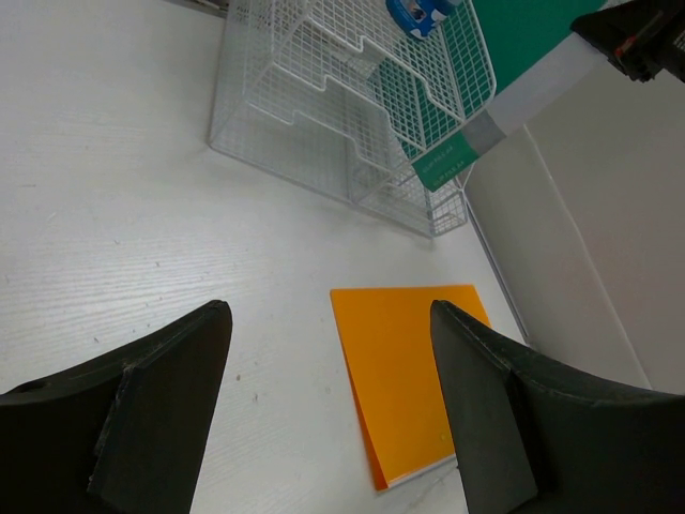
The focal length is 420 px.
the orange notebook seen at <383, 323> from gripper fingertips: 42.7 cm
